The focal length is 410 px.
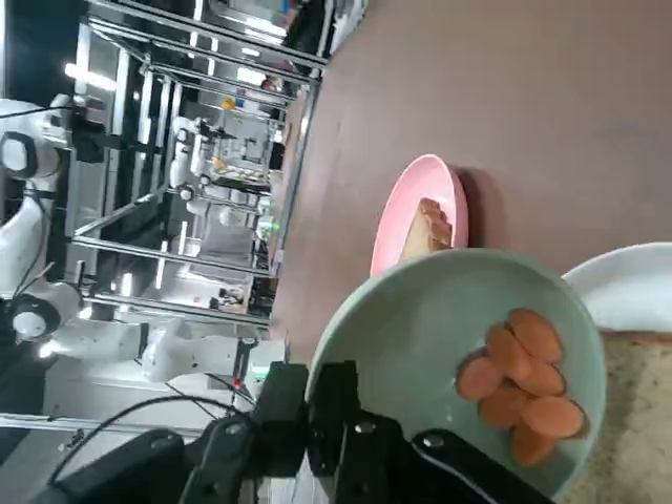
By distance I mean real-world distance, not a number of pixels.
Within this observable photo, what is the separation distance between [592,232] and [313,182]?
1.22 meters

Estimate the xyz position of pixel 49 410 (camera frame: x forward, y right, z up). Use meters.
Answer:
(4.701, -3.382, -1.798)

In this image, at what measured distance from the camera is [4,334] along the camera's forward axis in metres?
4.04

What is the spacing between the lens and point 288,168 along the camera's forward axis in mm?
2730

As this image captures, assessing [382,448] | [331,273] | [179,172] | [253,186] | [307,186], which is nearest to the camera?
[382,448]

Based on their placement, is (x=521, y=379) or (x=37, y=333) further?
(x=37, y=333)

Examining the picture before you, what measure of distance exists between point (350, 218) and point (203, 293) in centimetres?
574.2

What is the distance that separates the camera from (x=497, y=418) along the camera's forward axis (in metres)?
0.17

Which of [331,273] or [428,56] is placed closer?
[428,56]

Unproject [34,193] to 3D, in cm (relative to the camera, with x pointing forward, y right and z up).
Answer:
(104.6, -79.3, 16.3)

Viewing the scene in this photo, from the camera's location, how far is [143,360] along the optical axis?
3.613 ft

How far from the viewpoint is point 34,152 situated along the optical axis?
0.93m

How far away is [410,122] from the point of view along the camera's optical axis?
0.55 m

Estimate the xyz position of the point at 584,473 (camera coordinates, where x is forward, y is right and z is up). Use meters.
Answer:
(0.176, 0.107, -0.095)

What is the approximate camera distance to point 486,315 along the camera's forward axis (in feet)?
0.55

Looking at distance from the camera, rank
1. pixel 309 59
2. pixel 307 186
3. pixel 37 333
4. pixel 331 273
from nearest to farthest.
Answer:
pixel 331 273
pixel 37 333
pixel 307 186
pixel 309 59

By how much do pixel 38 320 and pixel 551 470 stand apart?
118.3 cm

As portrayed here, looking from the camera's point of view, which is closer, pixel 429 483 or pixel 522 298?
pixel 429 483

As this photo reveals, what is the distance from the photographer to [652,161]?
199mm

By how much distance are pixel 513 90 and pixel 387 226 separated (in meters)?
0.21

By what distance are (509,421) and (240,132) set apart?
16.497 ft

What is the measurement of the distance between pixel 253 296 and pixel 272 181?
1.71 m

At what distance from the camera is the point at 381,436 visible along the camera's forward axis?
0.319 ft
